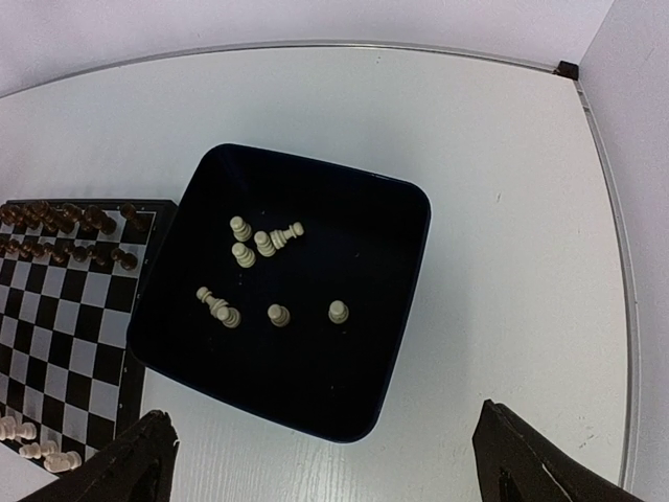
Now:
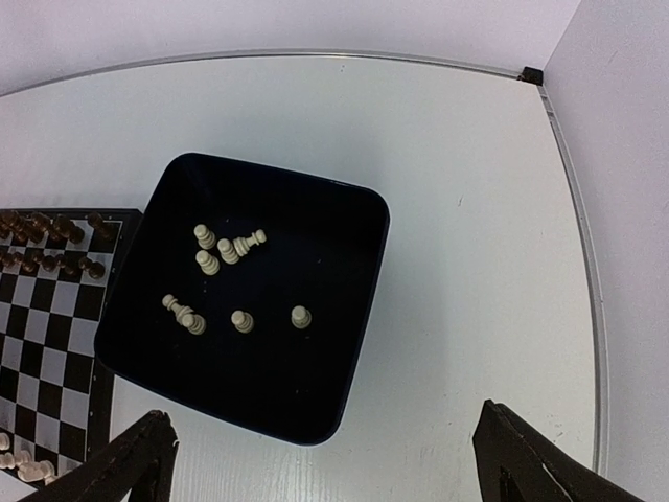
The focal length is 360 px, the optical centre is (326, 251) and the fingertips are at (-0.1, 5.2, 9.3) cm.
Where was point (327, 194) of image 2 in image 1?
[368, 187]
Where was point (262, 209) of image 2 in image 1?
[300, 202]
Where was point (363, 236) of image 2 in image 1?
[402, 231]
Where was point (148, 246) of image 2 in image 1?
[183, 238]
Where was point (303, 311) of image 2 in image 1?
[342, 306]
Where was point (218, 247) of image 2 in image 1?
[255, 239]
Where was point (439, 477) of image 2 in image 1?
[470, 477]
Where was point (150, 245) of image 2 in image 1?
[184, 237]
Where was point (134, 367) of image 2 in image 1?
[166, 361]
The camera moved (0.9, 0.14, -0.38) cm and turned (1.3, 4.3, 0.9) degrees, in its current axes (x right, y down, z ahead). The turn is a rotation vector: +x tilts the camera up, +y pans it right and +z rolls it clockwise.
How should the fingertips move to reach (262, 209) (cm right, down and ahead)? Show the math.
In image 1: (300, 202)
Lens distortion: small
Without the rotation = (300, 202) rotated by (-1.3, -4.3, -0.9) degrees = (272, 211)
Disparity in x = 272 - 262 = 10 px
Pixels from centre = 272 - 326 = -54 px
Depth = (focal length · move right - pixels from centre · move ahead) / disparity = (360 · 0.9 - (-54) · (-0.38)) / 10 = (324 - 20.52) / 10 = 303.48 / 10 = 30.3 cm
Right of the camera = (x - centre x) · depth / focal length = (262 - 326) · 30.3 / 360 = -5.4 cm
Down from the camera = (y - centre y) · depth / focal length = (209 - 251) · 30.3 / 360 = -3.5 cm
Offset = (right, down, depth) - fingertips = (-5.4, -3.5, 30.3) - (-0.1, 5.2, 9.3) = (-5.3, -8.7, 21.0) cm
Is that point where the fingertips would close? no
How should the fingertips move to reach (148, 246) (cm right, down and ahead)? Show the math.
In image 1: (183, 238)
Lens distortion: too large to triangulate
Depth by eye ≈ 26.3 cm
Right of the camera ≈ -14.2 cm
Down from the camera ≈ -0.4 cm
Offset = (right, down, depth) - fingertips = (-14.2, -0.4, 26.3) - (-0.1, 5.2, 9.3) = (-14.1, -5.6, 17.0) cm
Is that point where the fingertips would close? no
